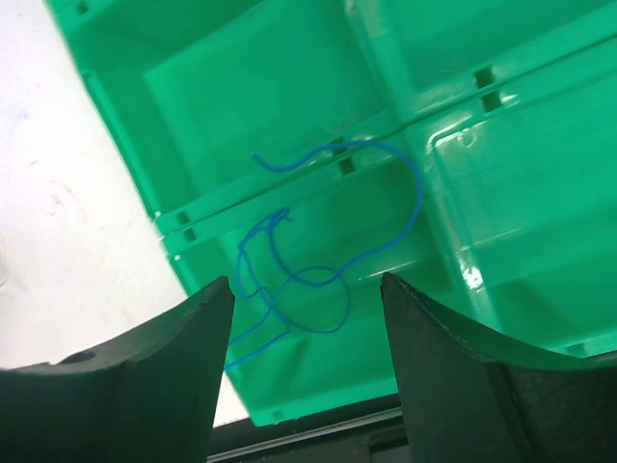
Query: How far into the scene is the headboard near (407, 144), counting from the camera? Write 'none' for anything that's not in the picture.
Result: none
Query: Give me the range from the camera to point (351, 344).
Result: Somewhere near 9.4 inches.
